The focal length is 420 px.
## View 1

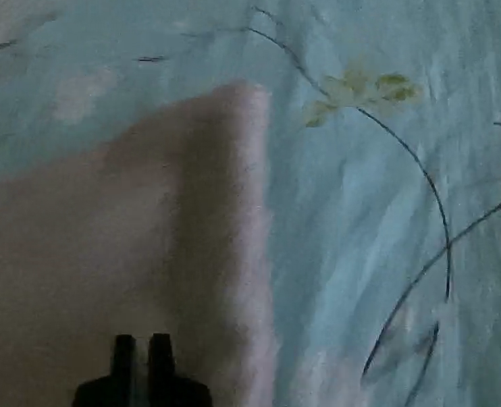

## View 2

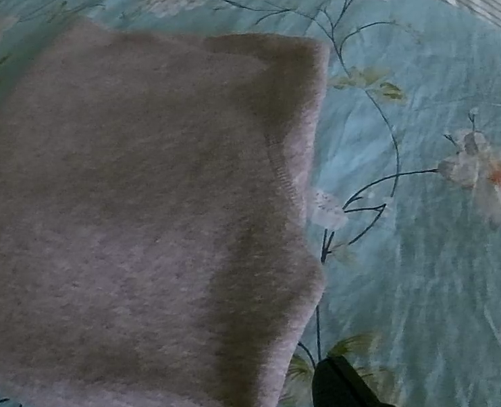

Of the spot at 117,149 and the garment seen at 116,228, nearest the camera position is the garment seen at 116,228.
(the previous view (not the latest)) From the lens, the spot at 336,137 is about 8.4 inches away.
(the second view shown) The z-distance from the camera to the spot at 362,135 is 12.7 inches.
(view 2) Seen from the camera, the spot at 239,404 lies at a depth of 6.3 inches.
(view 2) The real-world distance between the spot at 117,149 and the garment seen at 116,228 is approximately 2.2 inches.
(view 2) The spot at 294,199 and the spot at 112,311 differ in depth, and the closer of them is the spot at 112,311.
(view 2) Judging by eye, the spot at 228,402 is 6.4 inches from the camera.
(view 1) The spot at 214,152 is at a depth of 6.0 inches.
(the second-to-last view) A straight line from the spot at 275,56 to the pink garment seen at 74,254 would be 7.3 inches long.
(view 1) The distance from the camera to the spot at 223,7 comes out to 12.4 inches.
